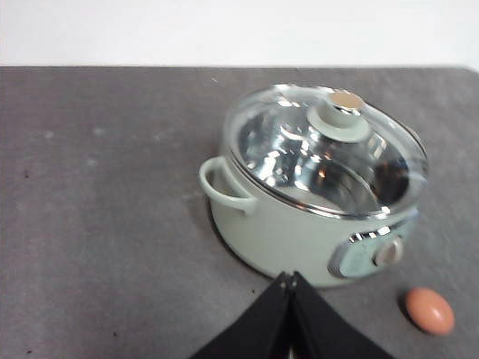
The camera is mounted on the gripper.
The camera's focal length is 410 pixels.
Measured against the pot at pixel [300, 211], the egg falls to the right in the image.
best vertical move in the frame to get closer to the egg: down
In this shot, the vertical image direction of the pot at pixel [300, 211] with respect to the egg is up.
